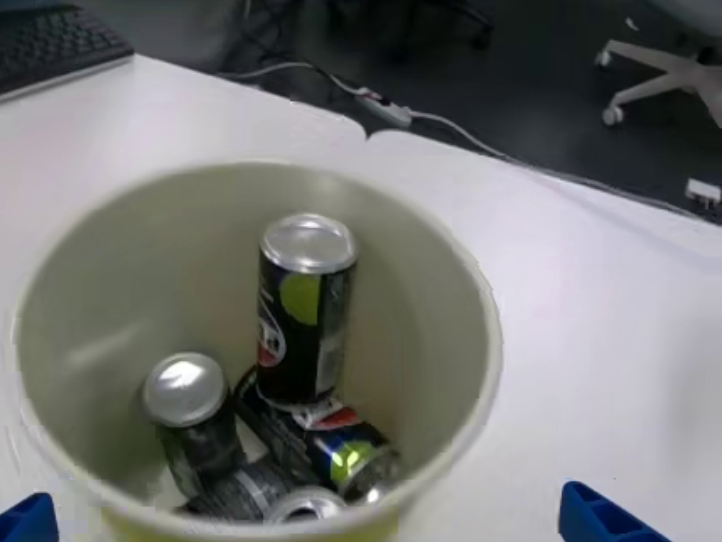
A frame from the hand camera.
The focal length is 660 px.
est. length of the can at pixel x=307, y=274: 10.7 cm
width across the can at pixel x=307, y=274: 4.7 cm
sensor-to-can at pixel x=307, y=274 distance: 32.2 cm
